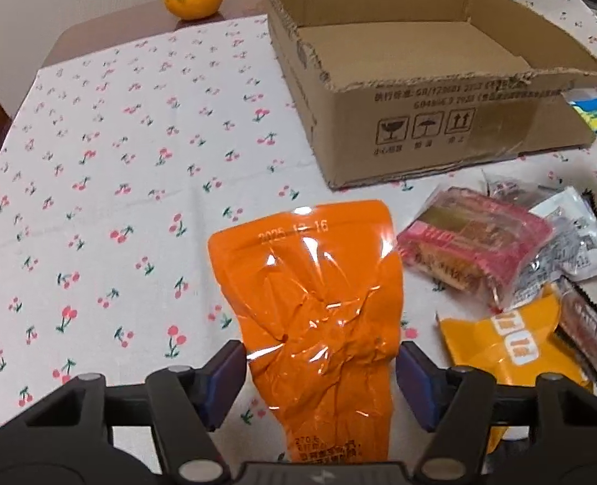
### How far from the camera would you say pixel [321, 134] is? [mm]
245 mm

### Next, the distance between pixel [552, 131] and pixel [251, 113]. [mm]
243 mm

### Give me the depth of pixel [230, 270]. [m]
0.16 m

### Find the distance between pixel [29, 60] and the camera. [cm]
107 cm

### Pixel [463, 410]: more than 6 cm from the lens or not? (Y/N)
Y

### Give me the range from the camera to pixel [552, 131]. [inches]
11 in

